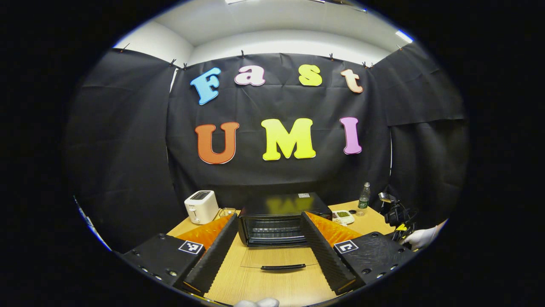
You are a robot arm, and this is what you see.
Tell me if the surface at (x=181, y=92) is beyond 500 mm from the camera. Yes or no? Yes.
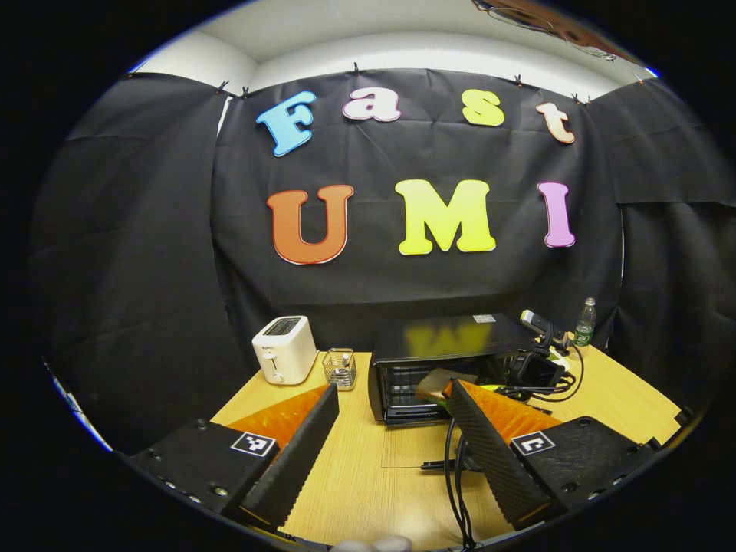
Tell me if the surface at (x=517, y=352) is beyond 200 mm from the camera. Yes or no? Yes.
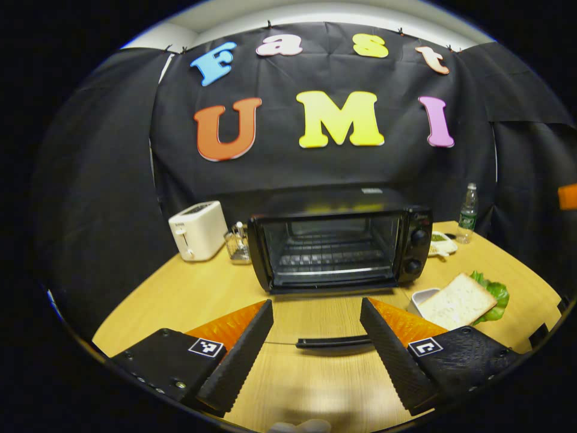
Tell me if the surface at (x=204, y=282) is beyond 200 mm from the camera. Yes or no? Yes.
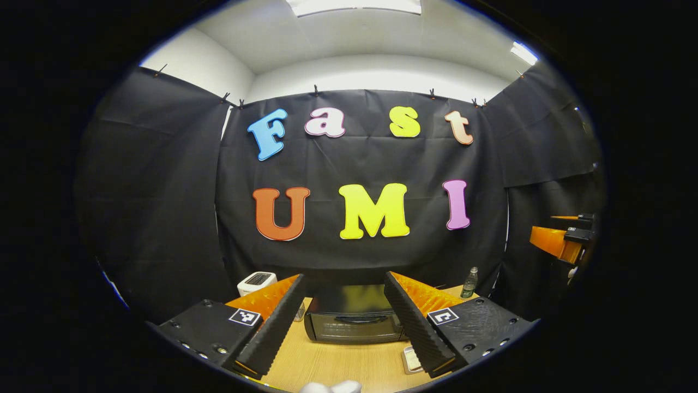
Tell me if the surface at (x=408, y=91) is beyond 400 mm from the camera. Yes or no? Yes.
